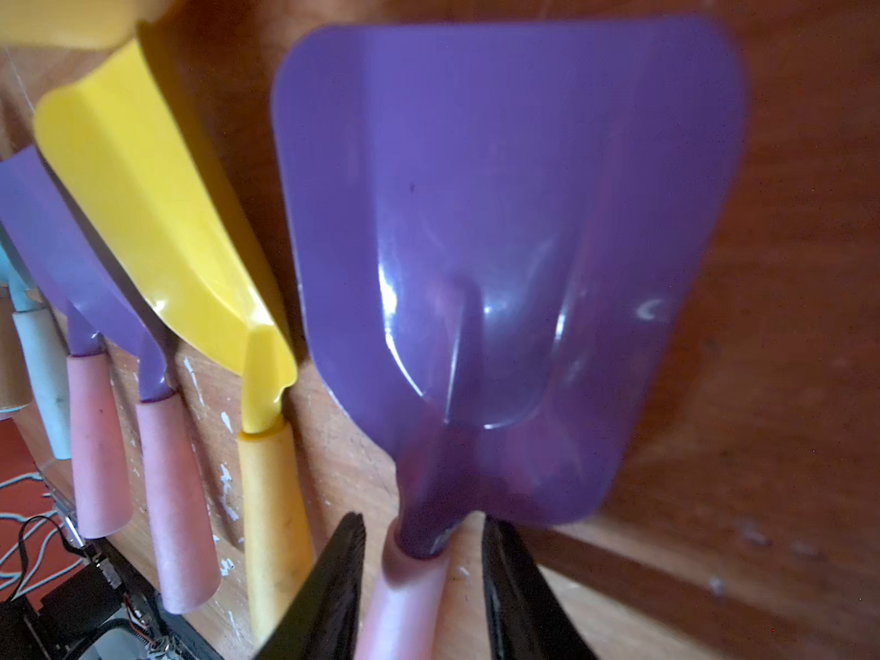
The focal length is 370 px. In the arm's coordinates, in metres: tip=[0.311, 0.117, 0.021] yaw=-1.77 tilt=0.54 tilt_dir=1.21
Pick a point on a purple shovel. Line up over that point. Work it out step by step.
Purple shovel: at (471, 161)
Where the gripper would land: (427, 533)
Gap right in the image: about 0.009 m
Gap up in the image: about 0.082 m
Image right, in the arm's axes = (cos(yaw), sin(yaw)) = (cos(-1.77), sin(-1.77)) = (-0.198, -0.980)
Image up, in the arm's axes = (-sin(yaw), cos(yaw)) = (0.980, -0.198)
Move = gap right * image right + gap up * image up = 0.009 * (-0.198, -0.980) + 0.082 * (0.980, -0.198) = (0.079, -0.025) m
Target = tip + move = (0.311, 0.117) + (0.079, -0.025) = (0.390, 0.092) m
Distance to move = sqrt(0.079^2 + (-0.025)^2) = 0.083 m
Lined up already (within 0.02 m)? 0.083 >= 0.02, so no
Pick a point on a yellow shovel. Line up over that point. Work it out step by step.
Yellow shovel: at (122, 141)
Where the gripper would land: (427, 533)
Gap right in the image: about -0.089 m
Gap up in the image: about 0.087 m
Image right, in the arm's axes = (cos(yaw), sin(yaw)) = (cos(-1.77), sin(-1.77)) = (-0.198, -0.980)
Image up, in the arm's axes = (-sin(yaw), cos(yaw)) = (0.980, -0.198)
Move = gap right * image right + gap up * image up = -0.089 * (-0.198, -0.980) + 0.087 * (0.980, -0.198) = (0.103, 0.070) m
Target = tip + move = (0.311, 0.117) + (0.103, 0.070) = (0.414, 0.187) m
Distance to move = sqrt(0.103^2 + 0.070^2) = 0.125 m
Lined up already (within 0.02 m)? 0.125 >= 0.02, so no
